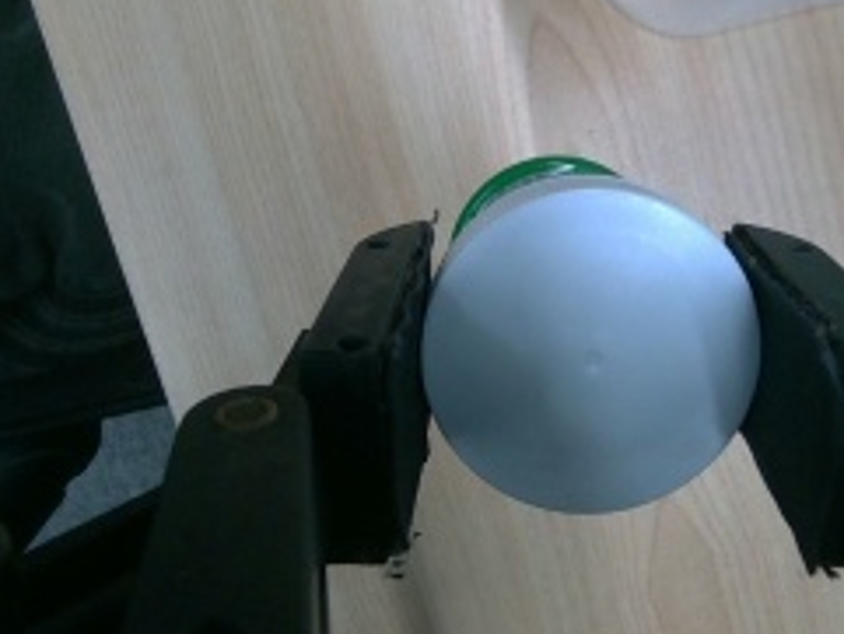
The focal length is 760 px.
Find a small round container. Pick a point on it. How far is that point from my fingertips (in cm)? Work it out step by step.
Where the fingertips would meet: at (573, 278), depth ≈ 11.2 cm
Small round container: at (590, 334), depth ≈ 8.6 cm
Forward = object depth − fingertip depth = 8.6 − 11.2 = -2.6 cm
Right of the fingertips ≈ 0.0 cm
Down from the fingertips ≈ 0.5 cm
Distance = √(forward² + right² + down²) = √((-2.6)² + 0.0² + 0.5²) = 2.6 cm
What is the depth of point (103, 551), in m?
0.065
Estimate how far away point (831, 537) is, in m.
0.076
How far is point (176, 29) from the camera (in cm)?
20.9
